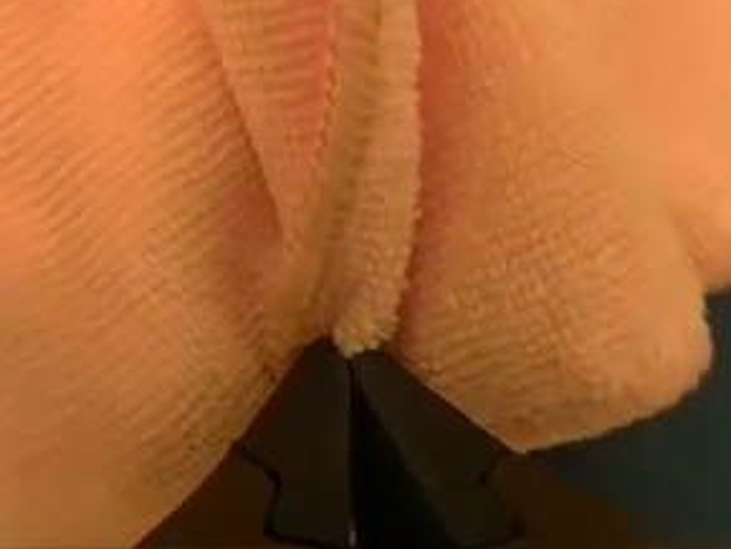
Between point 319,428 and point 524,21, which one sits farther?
point 524,21

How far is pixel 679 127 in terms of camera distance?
11.2 centimetres

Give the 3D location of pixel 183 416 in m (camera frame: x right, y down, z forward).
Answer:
(-0.024, 0.018, 0.105)

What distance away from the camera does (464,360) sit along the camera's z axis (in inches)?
4.19

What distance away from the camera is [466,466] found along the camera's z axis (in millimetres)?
73

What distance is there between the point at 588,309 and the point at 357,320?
2.8 cm

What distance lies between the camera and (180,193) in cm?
10.3

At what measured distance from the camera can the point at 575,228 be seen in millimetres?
103

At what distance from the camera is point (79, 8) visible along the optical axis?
0.326 feet

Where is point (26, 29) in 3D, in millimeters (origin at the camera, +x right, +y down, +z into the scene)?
(-43, -31, 98)

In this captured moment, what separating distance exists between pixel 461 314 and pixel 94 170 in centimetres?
5.0

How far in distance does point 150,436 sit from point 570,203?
60 mm

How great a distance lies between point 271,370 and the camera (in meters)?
0.11

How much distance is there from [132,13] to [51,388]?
1.94 inches

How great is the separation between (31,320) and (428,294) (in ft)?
0.17

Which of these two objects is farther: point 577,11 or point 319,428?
point 577,11

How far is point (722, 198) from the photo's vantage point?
0.11 metres

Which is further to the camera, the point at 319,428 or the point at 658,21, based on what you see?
the point at 658,21

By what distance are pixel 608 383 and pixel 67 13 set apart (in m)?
0.08

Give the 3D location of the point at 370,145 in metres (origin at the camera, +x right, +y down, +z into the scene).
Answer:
(0.000, -0.016, 0.099)

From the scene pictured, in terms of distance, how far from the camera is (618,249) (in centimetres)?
10.4
